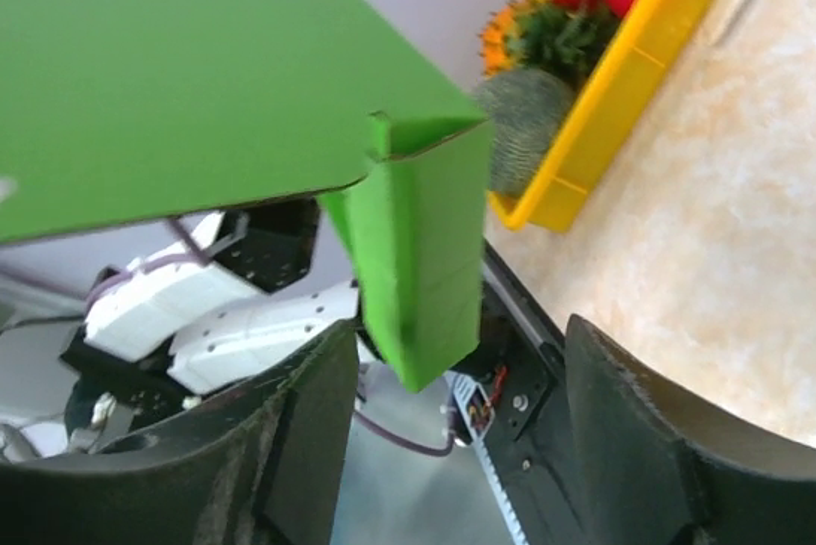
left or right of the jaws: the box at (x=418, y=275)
Left!
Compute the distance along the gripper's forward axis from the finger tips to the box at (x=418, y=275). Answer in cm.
About 0.5 cm along the axis.
